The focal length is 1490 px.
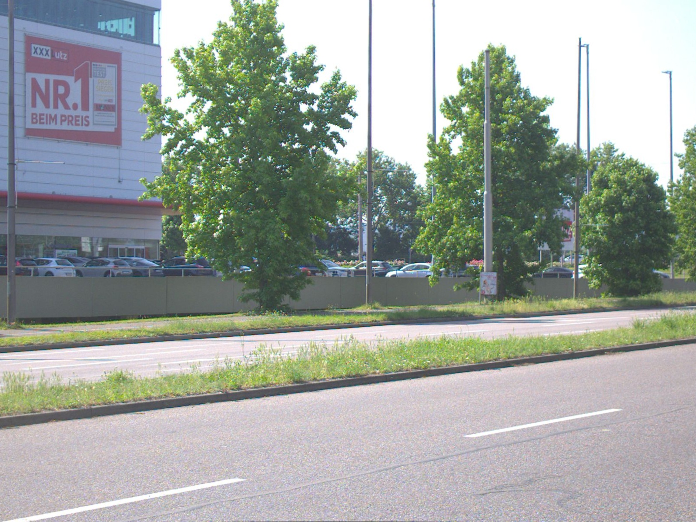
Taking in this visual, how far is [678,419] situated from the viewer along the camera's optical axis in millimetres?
14554

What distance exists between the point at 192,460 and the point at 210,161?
119 feet

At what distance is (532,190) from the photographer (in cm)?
5971

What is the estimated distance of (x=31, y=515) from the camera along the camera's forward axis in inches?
359

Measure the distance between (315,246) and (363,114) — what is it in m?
4.80

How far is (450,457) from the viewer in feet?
38.2

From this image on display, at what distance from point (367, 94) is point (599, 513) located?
39.1 metres

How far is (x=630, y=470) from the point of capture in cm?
1103

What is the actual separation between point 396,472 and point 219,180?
37.6 m

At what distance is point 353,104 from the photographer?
47.7 metres

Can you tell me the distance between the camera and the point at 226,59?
4683 centimetres

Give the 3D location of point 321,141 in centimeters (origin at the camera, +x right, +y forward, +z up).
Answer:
(-85, 4702, 375)

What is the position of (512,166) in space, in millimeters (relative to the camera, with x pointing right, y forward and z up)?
(6569, 59776, 3745)

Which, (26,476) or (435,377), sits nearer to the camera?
(26,476)

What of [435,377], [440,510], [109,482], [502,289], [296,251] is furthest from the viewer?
[502,289]

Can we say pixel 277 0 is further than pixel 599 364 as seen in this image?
Yes

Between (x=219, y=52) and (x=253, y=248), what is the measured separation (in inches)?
251

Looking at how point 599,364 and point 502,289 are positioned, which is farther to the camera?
point 502,289

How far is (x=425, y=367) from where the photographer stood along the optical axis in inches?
741

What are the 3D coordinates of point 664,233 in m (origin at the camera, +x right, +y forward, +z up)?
(15.05, 71.03, 1.27)

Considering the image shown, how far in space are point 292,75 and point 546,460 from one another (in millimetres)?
39132

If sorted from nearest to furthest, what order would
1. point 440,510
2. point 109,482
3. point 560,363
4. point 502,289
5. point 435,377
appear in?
1. point 440,510
2. point 109,482
3. point 435,377
4. point 560,363
5. point 502,289

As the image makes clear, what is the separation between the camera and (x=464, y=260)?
196ft
